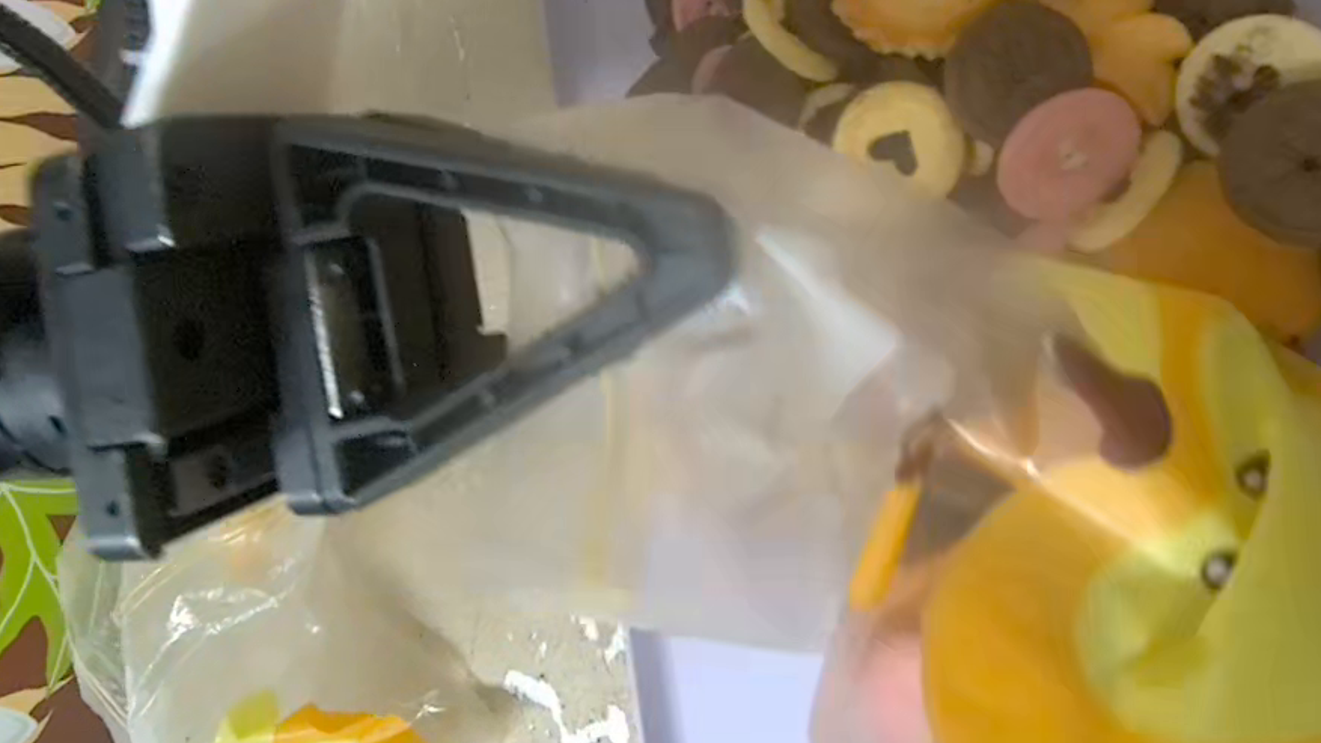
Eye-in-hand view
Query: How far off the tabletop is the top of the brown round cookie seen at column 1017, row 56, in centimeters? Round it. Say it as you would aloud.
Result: Four centimetres
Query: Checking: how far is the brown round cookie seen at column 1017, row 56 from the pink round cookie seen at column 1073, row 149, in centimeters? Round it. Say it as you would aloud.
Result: Two centimetres
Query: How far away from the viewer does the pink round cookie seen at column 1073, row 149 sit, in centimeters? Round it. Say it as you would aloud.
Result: Twenty-three centimetres
